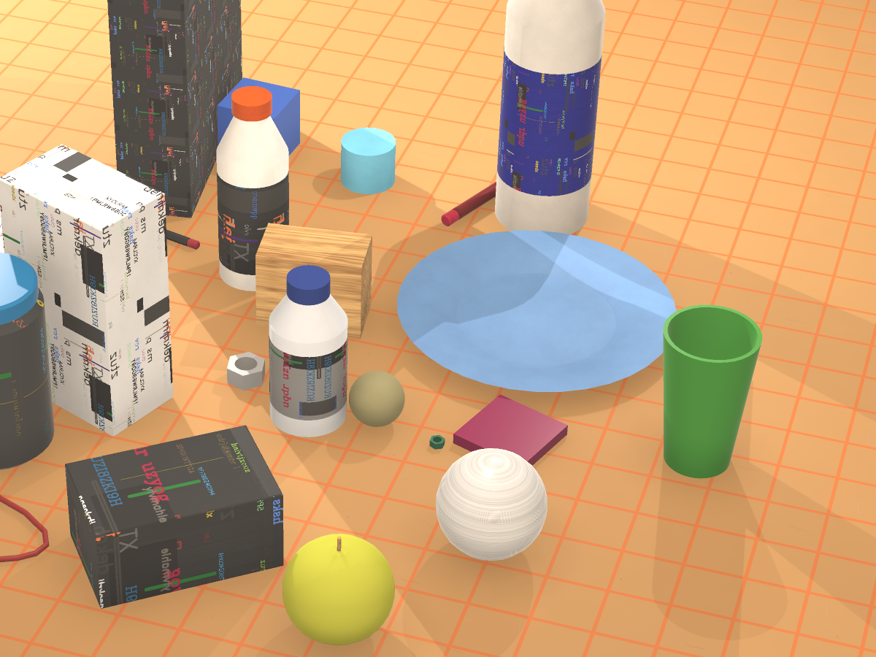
How far away does the plate @ (535, 311) sit from the point where this was shot? No need to be exact. Spell it out.
one hundred seventy-five centimetres
In terms of depth, which comes first from the camera: the box @ (174, 515) or the block @ (320, 252)?
the box
Report the depth value at the spot at (604, 149). No need to be exact. Spell it out.
one hundred ninety-five centimetres
Say the depth of the nut @ (436, 442). No need to be exact. Spell it out.
one hundred sixty-two centimetres
the spot at (726, 562) further than 360 centimetres from cam
True or false?
false
Not the pixel distance, the real one: how far is the spot at (198, 649) from the plate @ (535, 311)? No need to be exact. Spell it out.
forty-four centimetres
